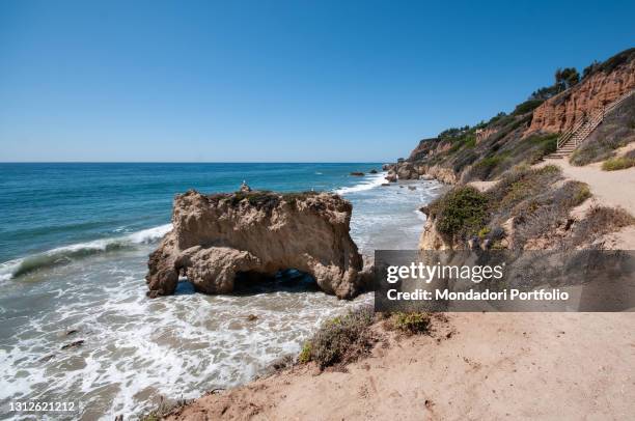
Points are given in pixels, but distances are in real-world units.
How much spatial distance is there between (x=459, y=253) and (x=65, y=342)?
11.5 meters

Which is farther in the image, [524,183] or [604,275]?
[524,183]

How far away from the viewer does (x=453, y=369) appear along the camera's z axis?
4625 millimetres

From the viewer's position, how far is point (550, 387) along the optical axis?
3908 mm

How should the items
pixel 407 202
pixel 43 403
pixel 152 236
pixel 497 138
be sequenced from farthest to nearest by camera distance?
pixel 497 138, pixel 407 202, pixel 152 236, pixel 43 403

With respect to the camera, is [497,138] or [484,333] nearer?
[484,333]

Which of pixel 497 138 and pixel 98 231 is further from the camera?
pixel 497 138

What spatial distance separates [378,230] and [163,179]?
67.2 metres

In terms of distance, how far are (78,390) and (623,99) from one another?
35819 millimetres

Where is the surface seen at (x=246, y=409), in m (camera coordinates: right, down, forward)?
(-1.16, 3.25, 4.86)

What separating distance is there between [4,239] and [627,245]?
97.2 ft

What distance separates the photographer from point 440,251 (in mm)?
9516

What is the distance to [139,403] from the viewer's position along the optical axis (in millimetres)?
6281

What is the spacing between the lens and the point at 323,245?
11.2m

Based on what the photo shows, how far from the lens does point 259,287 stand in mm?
11805

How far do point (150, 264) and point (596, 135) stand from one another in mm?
28004

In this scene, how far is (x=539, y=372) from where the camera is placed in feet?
13.6

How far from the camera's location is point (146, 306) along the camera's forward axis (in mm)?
10453

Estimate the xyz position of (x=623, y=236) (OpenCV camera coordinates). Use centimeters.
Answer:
(624, 54, 607)

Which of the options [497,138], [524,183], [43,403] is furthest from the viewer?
[497,138]

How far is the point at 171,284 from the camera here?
11.4 metres

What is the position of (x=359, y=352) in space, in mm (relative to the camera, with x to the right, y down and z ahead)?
(781, 2631, 5520)

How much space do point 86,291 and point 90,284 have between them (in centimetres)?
84
